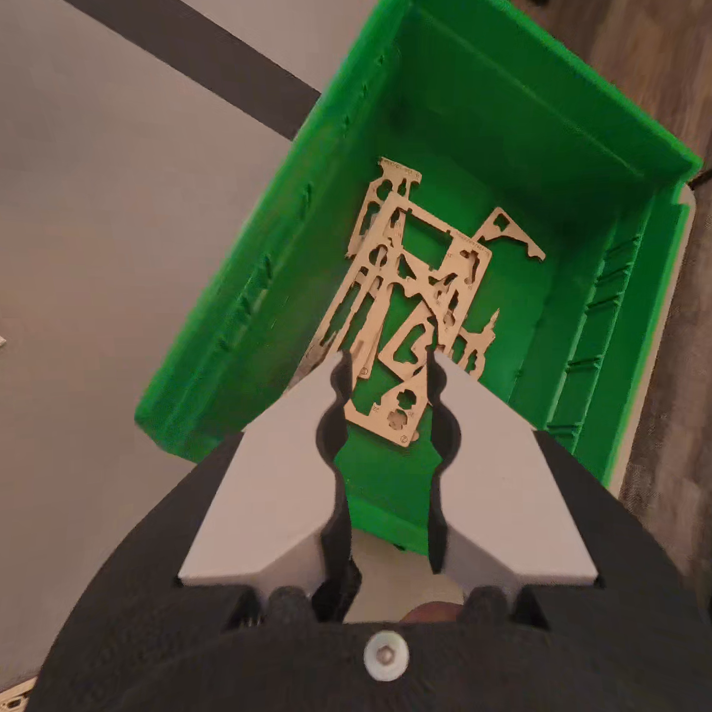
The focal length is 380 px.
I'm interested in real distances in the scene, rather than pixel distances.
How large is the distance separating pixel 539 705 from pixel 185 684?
0.043m

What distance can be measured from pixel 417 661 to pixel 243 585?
30 millimetres

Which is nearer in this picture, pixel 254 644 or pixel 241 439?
pixel 254 644

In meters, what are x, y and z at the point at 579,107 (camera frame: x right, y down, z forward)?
(0.141, -0.155, 0.244)

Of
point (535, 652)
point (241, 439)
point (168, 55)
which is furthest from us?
point (168, 55)

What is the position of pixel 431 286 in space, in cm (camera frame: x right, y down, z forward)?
(5.7, -5.0, 28.2)

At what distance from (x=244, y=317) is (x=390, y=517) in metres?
0.135

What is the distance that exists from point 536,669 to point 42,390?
28.1cm

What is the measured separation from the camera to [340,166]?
0.816ft

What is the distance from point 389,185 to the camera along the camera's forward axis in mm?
306

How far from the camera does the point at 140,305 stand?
0.844 feet

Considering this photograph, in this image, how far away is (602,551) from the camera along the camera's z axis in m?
0.060

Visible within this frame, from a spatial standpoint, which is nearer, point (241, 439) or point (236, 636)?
point (236, 636)

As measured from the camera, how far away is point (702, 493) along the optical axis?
1097mm

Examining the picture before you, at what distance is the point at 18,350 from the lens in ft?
0.788

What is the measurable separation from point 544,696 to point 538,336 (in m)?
0.292

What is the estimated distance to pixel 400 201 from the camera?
0.290 m

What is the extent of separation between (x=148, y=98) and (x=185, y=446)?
237 millimetres

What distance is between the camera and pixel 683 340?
3.896 ft

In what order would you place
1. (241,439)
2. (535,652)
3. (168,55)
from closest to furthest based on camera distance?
1. (535,652)
2. (241,439)
3. (168,55)

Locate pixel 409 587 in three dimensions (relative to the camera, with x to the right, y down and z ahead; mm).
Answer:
(38, 162, 251)

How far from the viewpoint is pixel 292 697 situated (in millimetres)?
43
